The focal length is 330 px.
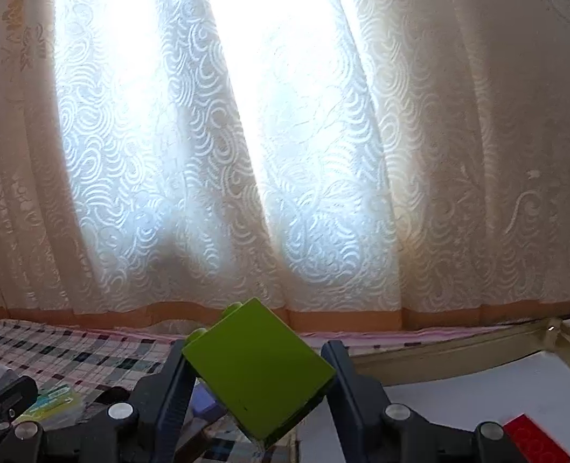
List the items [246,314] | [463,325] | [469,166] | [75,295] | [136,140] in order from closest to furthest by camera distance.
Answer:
[246,314] → [469,166] → [463,325] → [136,140] → [75,295]

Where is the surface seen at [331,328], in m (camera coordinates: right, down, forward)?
(0.059, 0.120, 0.401)

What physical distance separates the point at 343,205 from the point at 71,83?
0.394 meters

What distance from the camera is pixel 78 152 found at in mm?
371

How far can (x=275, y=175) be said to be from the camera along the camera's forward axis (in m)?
0.365

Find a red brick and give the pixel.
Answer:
(539, 449)

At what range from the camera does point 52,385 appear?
300 mm

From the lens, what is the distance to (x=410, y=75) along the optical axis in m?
0.320

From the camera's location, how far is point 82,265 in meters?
0.431

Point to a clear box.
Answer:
[54,406]

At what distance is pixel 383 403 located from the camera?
0.259 feet

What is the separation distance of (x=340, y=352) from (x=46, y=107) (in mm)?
495

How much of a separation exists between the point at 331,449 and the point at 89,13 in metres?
0.586

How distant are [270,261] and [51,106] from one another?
0.380m

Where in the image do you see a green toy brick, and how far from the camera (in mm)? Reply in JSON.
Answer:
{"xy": [258, 384], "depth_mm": 89}

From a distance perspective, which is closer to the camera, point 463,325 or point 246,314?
point 246,314

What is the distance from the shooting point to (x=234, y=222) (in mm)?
373

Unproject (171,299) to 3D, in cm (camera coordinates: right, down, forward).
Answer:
(-16.7, 9.9, 46.2)

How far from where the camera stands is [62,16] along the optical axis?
1.070 feet

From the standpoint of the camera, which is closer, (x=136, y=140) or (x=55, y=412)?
(x=55, y=412)
